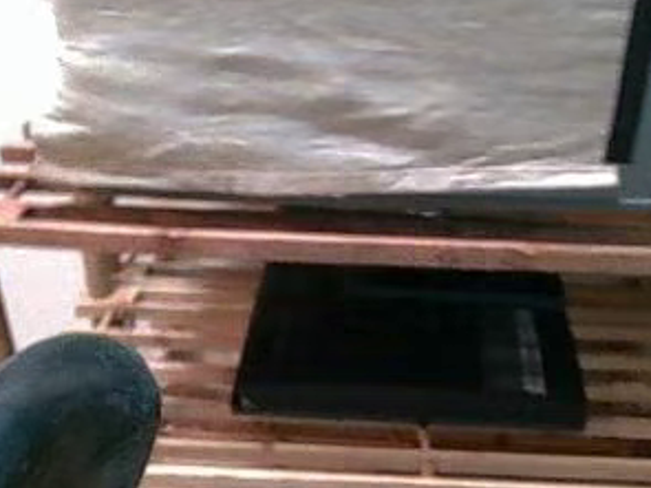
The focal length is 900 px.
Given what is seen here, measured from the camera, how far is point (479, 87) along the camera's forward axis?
460 mm

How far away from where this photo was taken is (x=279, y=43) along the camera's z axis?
0.454m

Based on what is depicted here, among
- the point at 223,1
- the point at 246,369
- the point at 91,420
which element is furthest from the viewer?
the point at 246,369

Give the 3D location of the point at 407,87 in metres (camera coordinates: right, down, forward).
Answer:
(0.042, -0.079, 0.461)

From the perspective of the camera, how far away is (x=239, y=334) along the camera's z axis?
76.9 cm

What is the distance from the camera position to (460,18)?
1.459 feet

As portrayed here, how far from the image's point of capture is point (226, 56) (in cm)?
45.9

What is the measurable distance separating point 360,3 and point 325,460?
35.4 cm

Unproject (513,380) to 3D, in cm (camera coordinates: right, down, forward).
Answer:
(14.0, 10.2, 66.3)

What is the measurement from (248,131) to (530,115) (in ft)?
0.481

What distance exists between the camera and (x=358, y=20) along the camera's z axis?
44.6 cm

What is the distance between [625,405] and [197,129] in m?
0.426

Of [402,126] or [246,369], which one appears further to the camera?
[246,369]

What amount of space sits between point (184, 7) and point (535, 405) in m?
0.374

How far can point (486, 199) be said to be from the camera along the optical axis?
1.616 ft

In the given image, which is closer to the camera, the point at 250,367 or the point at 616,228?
the point at 616,228

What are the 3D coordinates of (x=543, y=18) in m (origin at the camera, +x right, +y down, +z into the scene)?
(0.107, -0.110, 0.444)

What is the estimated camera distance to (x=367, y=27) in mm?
448

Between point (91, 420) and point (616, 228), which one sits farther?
point (616, 228)

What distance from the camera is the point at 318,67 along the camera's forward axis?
1.505 ft

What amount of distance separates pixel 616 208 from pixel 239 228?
210 millimetres

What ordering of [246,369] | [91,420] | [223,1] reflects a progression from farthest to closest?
[246,369]
[223,1]
[91,420]
